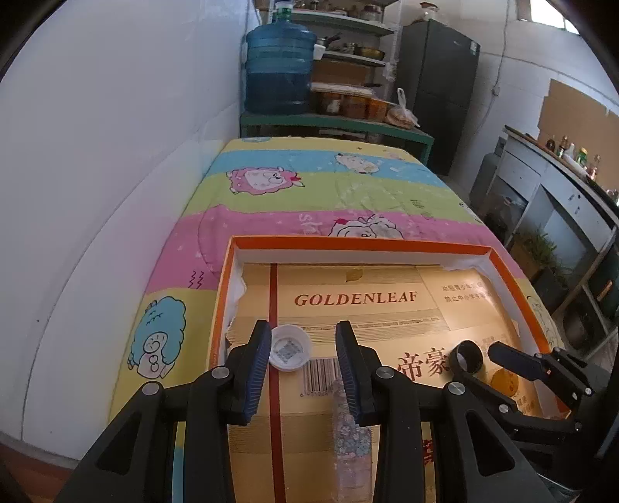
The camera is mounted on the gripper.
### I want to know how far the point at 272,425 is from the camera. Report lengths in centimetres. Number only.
12.2

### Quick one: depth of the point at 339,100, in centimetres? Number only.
79.2

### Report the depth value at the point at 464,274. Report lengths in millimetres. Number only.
235

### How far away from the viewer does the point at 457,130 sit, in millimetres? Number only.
1577

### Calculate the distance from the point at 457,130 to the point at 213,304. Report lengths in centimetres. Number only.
236.7

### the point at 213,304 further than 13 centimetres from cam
yes

